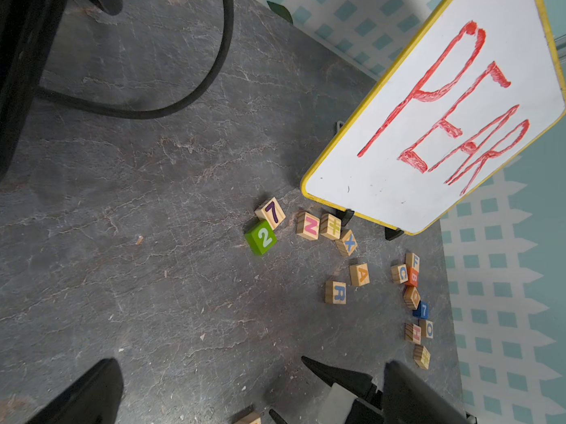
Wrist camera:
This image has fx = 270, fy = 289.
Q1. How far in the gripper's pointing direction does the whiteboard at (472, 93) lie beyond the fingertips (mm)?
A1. 292 millimeters forward.

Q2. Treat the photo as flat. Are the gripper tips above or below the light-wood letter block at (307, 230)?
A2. The gripper tips appear below the light-wood letter block at (307, 230) in the photo.

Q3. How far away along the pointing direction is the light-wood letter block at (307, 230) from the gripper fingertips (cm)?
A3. Around 26.6 centimeters to go.

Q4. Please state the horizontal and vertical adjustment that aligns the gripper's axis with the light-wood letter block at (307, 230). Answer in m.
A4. Move the gripper 0.080 meters right and 0.090 meters down.

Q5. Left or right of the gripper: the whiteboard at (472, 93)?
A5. Looks like right.

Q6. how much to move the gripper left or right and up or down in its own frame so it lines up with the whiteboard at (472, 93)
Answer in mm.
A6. To line the gripper up with the whiteboard at (472, 93) in its own frame, it should move 266 millimeters right and 71 millimeters up.

